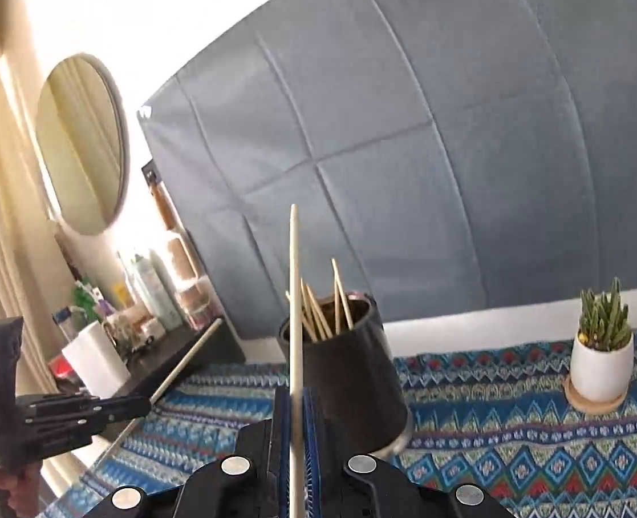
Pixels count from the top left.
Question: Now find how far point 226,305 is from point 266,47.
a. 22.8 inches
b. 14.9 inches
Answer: a. 22.8 inches

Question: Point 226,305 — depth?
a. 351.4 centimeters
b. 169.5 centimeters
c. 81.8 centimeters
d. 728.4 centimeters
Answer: c. 81.8 centimeters

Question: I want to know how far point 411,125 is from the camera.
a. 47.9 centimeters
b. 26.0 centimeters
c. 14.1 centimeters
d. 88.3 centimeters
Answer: a. 47.9 centimeters

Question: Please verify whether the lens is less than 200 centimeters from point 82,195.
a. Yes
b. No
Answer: a. Yes

